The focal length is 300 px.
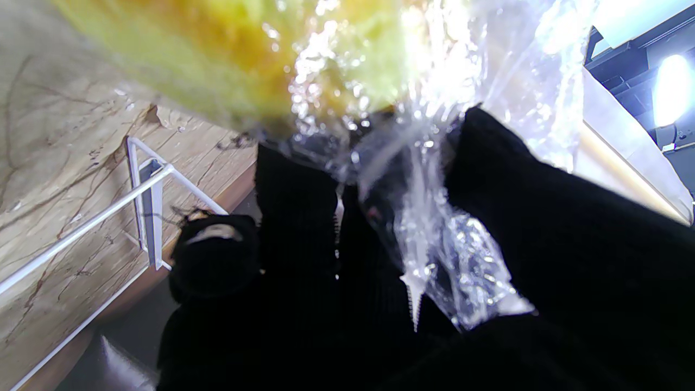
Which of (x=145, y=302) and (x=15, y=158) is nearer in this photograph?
(x=15, y=158)

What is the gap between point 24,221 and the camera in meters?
0.158

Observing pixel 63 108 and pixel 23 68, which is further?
pixel 63 108

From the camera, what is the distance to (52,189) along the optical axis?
0.519 feet

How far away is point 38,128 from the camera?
0.124m

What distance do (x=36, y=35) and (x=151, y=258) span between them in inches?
10.83

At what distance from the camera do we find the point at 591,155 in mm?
858

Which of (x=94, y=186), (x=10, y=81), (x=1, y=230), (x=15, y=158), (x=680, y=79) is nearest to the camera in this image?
(x=10, y=81)

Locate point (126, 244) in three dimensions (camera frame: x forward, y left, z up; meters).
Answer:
(0.311, 0.232, -0.053)

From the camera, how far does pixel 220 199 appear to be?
507 millimetres

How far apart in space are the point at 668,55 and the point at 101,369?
440.1cm

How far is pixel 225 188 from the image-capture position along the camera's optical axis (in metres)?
0.503

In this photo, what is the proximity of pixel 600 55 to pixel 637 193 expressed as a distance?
3.629 m

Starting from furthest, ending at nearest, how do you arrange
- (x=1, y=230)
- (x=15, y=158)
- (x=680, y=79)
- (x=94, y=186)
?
(x=680, y=79)
(x=94, y=186)
(x=1, y=230)
(x=15, y=158)

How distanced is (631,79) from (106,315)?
4.622 meters

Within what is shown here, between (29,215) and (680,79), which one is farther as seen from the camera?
(680,79)

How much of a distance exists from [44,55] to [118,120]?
0.061m

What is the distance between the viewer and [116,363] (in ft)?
1.296

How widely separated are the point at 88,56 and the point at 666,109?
150.63 inches

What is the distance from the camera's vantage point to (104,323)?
16.05 inches

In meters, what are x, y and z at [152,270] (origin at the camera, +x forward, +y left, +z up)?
(0.447, 0.294, -0.114)

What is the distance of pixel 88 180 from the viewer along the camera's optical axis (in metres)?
0.179

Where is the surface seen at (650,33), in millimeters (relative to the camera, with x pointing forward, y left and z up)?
(3016, -3171, 1688)
